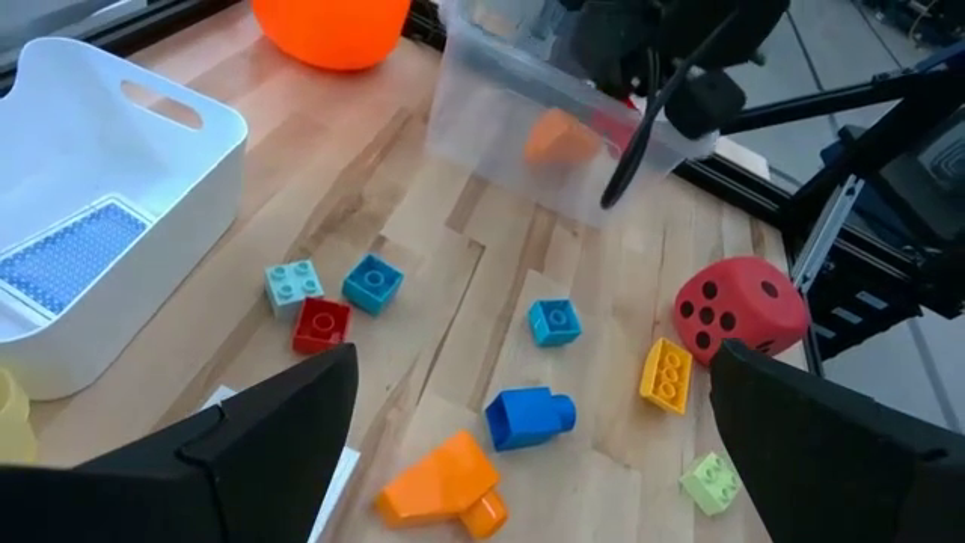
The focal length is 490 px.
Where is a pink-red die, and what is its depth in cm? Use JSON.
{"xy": [739, 302], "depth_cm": 41.2}
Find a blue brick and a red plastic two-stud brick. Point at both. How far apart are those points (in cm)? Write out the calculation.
Blue brick: at (531, 414), depth ≈ 32.6 cm
Red plastic two-stud brick: at (320, 332), depth ≈ 32.0 cm
Difference in the image plane ≈ 14.9 cm
Depth difference = 32.6 − 32.0 = 0.6 cm
Distance = √(difference in the image plane² + depth difference²) = √(14.9² + 0.6²) = 14.9 cm
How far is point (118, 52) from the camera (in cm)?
41.6
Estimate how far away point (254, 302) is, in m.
0.336
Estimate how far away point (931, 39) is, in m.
4.817
